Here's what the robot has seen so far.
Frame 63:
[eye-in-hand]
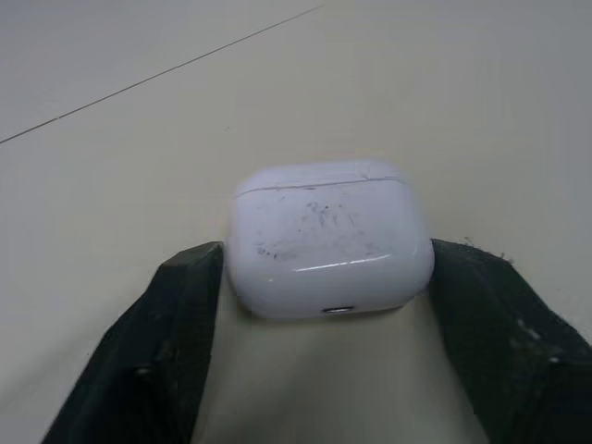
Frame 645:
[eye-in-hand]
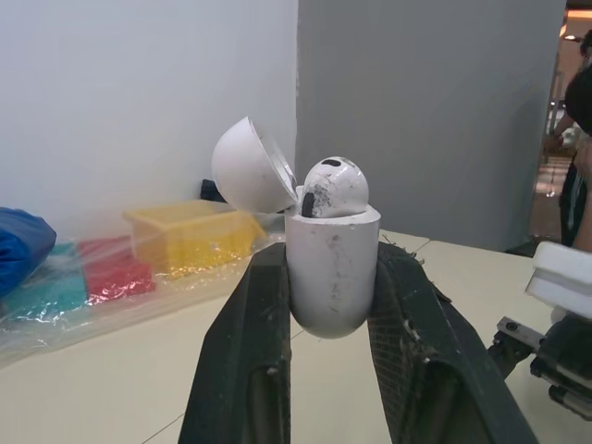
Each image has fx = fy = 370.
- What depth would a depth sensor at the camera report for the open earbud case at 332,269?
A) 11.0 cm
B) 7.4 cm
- B) 7.4 cm
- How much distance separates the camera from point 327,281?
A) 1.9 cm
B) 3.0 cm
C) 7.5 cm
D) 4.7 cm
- C) 7.5 cm
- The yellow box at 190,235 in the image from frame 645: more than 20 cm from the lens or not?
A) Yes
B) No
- A) Yes
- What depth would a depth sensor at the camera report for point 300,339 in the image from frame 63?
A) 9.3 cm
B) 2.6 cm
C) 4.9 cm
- A) 9.3 cm
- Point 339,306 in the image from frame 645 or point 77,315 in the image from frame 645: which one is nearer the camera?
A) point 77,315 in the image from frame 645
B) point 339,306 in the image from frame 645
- B) point 339,306 in the image from frame 645
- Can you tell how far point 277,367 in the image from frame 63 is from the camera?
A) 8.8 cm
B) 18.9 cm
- A) 8.8 cm
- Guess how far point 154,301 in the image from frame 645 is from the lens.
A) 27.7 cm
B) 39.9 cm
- B) 39.9 cm
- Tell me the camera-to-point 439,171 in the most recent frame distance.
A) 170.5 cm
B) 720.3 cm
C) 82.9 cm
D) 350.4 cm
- C) 82.9 cm
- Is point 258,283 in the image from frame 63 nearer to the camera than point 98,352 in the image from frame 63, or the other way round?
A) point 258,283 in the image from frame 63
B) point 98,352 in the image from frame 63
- B) point 98,352 in the image from frame 63
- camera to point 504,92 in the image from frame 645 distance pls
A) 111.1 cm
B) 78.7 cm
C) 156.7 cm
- B) 78.7 cm
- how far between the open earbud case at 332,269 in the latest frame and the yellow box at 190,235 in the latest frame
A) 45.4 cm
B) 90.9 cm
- A) 45.4 cm
